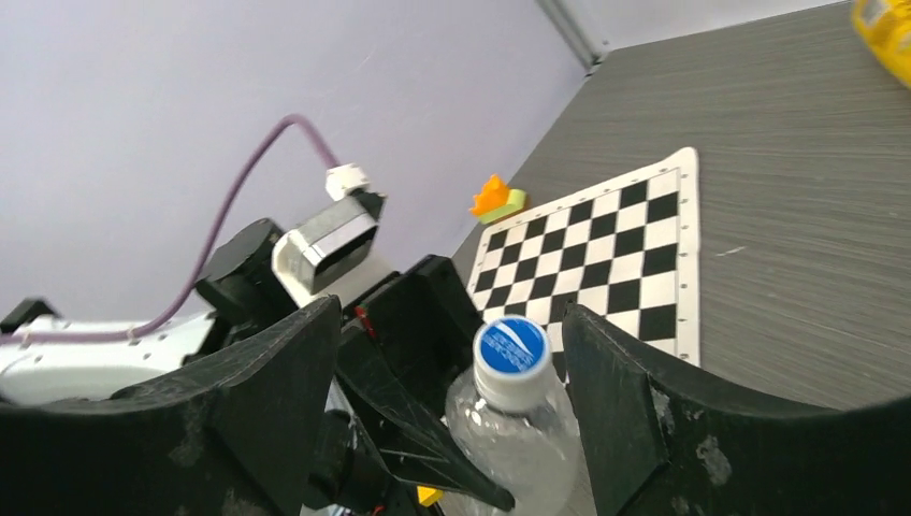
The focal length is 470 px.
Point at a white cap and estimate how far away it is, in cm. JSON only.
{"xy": [510, 339], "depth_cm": 17.8}
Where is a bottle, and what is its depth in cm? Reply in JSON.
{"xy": [510, 418], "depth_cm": 19.8}
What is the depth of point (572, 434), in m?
0.211
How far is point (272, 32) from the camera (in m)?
0.665
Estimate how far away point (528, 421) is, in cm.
19.8
